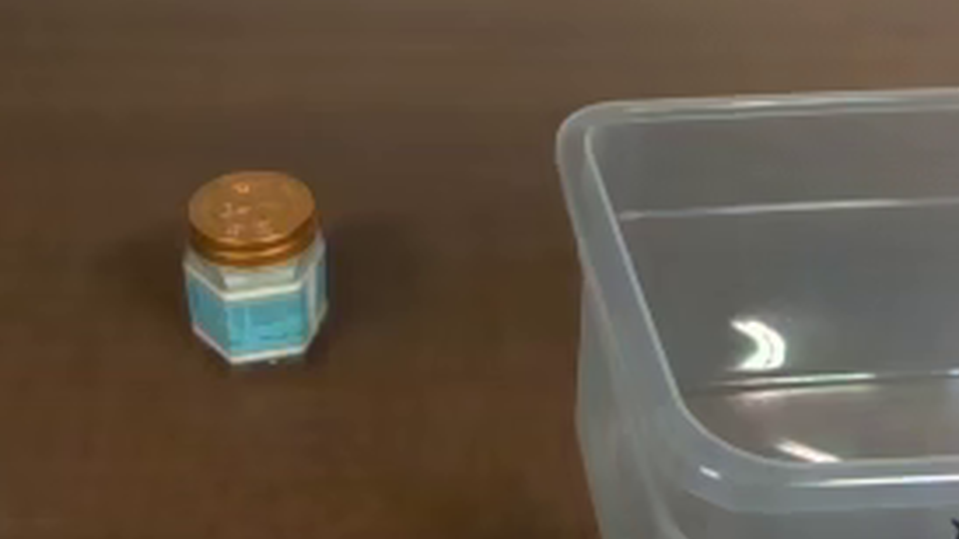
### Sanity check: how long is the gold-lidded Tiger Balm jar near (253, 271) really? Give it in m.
Looks like 0.059 meters.

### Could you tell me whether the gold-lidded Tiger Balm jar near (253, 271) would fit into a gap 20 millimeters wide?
nope

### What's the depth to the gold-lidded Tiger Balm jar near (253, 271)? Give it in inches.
I'd estimate 13.4 inches.

